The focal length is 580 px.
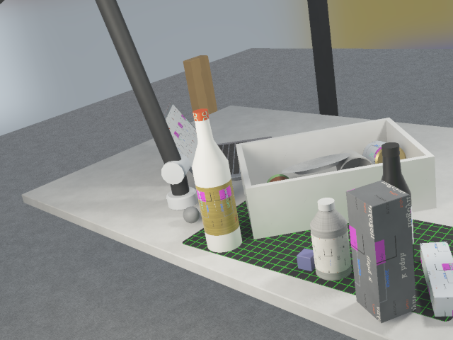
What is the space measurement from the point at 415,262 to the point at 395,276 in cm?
18.6

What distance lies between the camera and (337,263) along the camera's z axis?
3.457ft

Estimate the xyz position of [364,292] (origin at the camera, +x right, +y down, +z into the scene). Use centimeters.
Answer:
(22.7, 20.0, 95.6)

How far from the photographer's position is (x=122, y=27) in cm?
133.5

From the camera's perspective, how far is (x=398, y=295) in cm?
92.6

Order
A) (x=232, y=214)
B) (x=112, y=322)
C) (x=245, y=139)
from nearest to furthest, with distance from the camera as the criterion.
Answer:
(x=232, y=214)
(x=245, y=139)
(x=112, y=322)

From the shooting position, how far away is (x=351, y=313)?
0.969 m

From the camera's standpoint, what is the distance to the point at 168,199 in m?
1.467

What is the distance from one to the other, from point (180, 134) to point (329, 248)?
29.77 inches

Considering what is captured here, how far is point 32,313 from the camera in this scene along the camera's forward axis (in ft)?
7.900

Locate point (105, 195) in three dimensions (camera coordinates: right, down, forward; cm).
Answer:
(-34.3, 7.1, 164.9)

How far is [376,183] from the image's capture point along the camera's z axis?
929mm

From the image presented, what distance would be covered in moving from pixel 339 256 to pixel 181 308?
1329 mm

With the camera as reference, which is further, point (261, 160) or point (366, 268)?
point (261, 160)

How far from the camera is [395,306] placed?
931 mm

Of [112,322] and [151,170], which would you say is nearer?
[151,170]

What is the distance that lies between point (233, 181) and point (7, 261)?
176.9 centimetres
